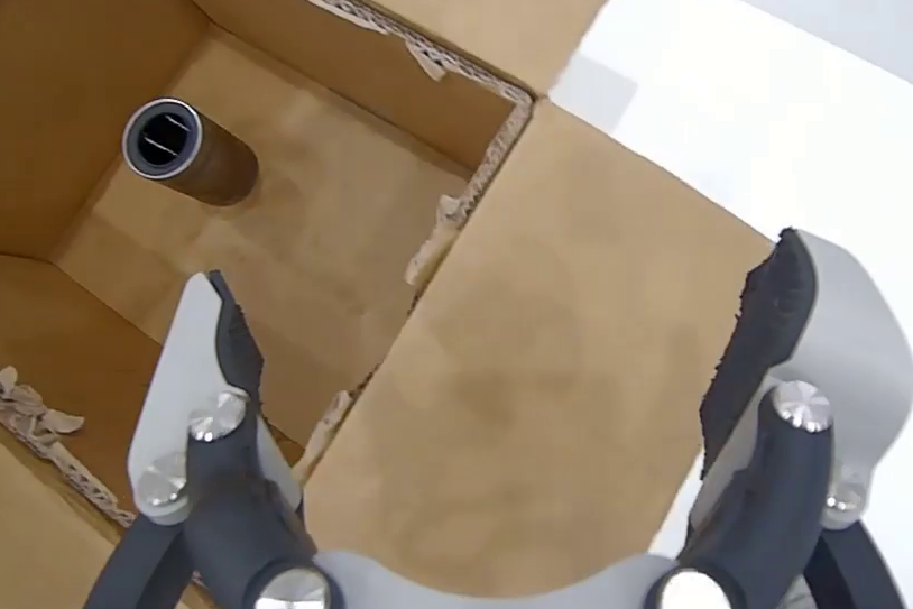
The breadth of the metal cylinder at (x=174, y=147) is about 48 mm.
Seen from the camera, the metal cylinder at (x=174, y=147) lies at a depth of 347 mm.
